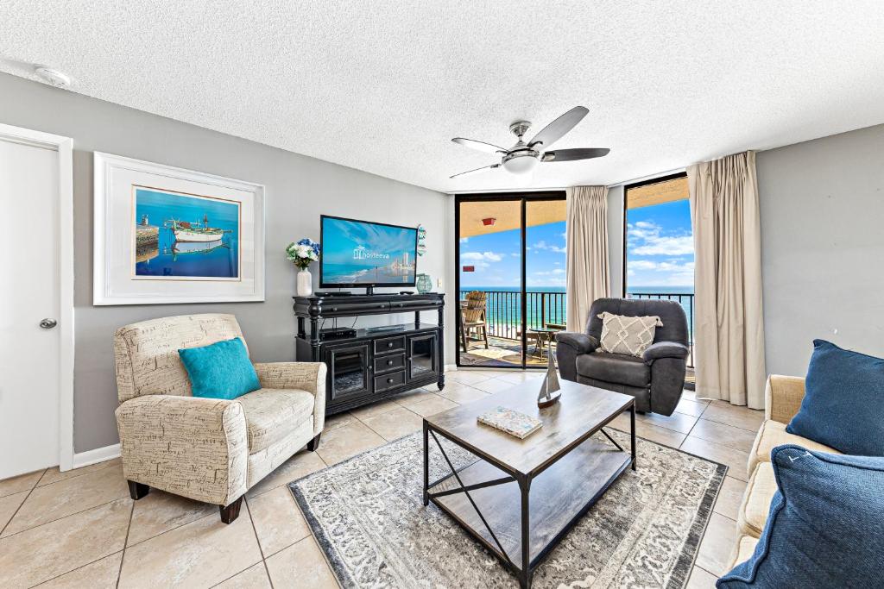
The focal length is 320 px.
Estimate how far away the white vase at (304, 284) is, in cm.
290.2
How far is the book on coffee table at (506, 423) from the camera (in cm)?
161.2
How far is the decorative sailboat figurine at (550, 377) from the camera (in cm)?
192.2
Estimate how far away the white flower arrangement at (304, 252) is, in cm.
284.6
